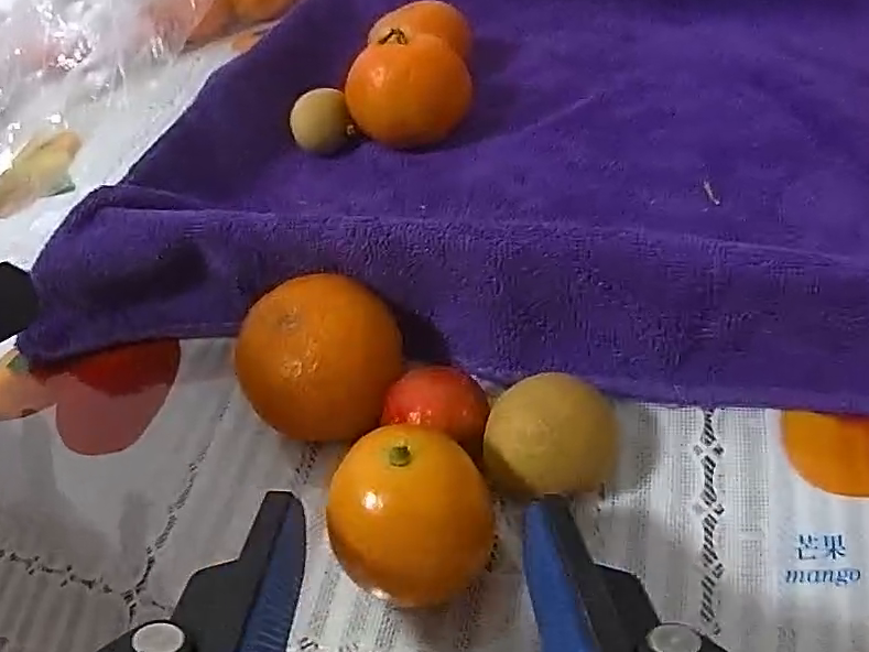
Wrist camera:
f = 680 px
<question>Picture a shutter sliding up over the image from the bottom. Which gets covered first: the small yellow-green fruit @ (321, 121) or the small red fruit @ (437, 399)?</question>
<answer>the small red fruit</answer>
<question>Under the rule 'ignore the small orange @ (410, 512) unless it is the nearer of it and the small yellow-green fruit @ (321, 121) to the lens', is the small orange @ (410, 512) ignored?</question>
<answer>no</answer>
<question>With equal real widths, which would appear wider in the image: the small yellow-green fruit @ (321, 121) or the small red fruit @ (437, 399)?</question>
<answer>the small red fruit</answer>
